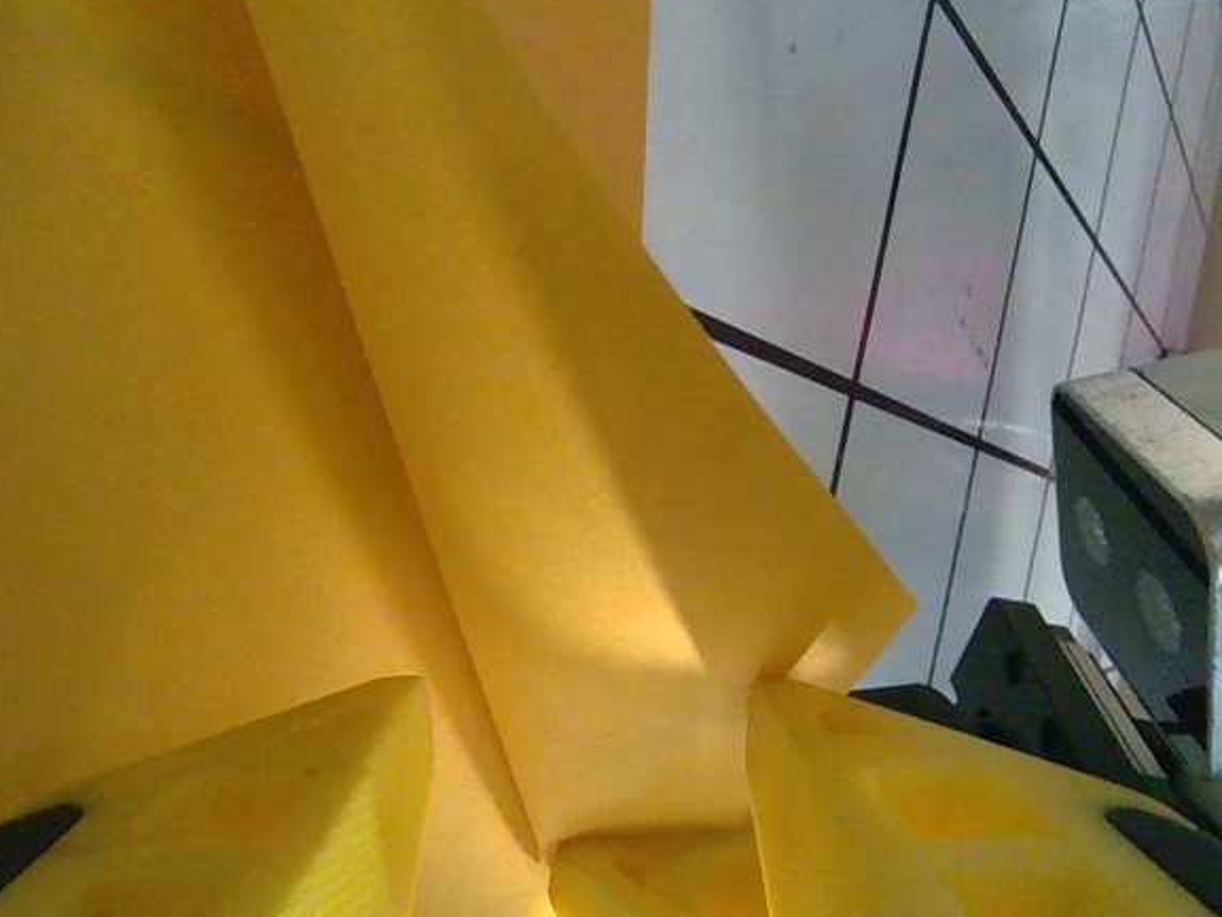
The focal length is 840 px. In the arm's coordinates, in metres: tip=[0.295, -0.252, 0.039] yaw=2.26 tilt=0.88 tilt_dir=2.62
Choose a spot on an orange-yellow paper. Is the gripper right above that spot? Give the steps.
Orange-yellow paper: at (642, 551)
Spot straight below the gripper: (457, 657)
Error right in the picture ≈ 0.009 m
Error up in the picture ≈ 0.017 m
Picture right, in the arm's axes = (cos(yaw), sin(yaw)) = (cos(2.26), sin(2.26)) = (-0.636, 0.772)
Picture up, in the arm's axes = (-sin(yaw), cos(yaw)) = (-0.772, -0.636)
Move = error right × picture right + error up × picture up = 0.009 × (-0.636, 0.772) + 0.017 × (-0.772, -0.636) = (-0.019, -0.004) m
Goal = tip + move = (0.295, -0.252) + (-0.019, -0.004) = (0.276, -0.256) m
Length of the move = √((-0.019)² + (-0.004)²) = 0.019 m
Lined up (within 0.02 m)? 0.019 < 0.02, so yes
